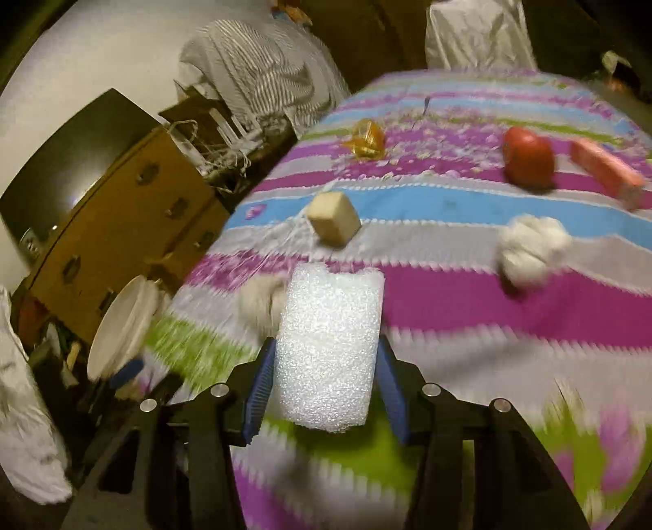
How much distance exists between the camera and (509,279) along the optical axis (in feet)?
0.453

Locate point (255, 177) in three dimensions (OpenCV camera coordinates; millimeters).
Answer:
(-331, -477, 1081)

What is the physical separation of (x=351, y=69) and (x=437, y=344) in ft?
8.738

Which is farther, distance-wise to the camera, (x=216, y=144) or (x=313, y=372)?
(x=216, y=144)

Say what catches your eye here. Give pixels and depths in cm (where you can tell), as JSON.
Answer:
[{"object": "striped tablecloth", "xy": [469, 305], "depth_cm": 15.6}, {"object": "white crumpled ball", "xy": [534, 248], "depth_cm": 12.2}, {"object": "pink packet", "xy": [607, 171]}, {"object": "red apple", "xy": [528, 159]}, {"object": "white foam roll", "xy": [330, 350], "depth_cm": 11.2}]

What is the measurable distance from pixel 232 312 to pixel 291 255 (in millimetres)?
89

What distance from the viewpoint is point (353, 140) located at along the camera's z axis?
36.4cm

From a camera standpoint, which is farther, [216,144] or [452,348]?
[216,144]

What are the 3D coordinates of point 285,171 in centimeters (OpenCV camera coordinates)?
(-7.8, -20.4, 44.6)

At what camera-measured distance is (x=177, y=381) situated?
0.185 m

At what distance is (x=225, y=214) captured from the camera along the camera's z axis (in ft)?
3.329

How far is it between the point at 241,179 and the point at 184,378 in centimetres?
105.2

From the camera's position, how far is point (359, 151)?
361mm

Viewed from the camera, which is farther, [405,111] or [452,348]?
[405,111]

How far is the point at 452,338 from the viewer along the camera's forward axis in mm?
145

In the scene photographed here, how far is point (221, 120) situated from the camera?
1.217 metres

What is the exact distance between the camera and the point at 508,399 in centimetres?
10.3

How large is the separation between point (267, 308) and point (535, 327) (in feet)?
0.619
